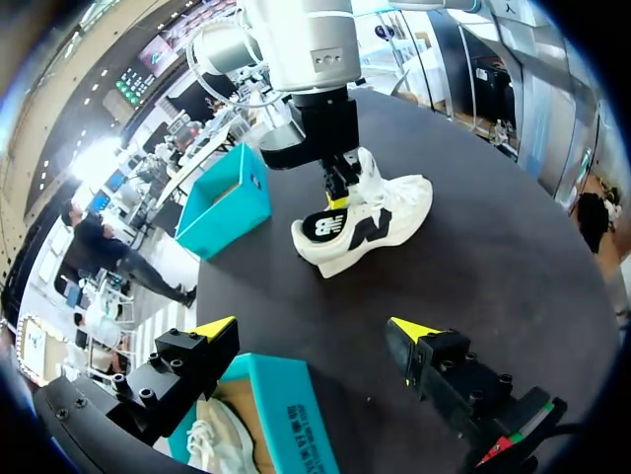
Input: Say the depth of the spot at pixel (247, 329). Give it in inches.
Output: 16.8
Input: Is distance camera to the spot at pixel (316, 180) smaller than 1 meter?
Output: Yes
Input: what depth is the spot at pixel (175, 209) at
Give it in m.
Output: 1.556
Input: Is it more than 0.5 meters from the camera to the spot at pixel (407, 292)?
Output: No
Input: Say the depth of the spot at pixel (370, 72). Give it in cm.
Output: 322.3
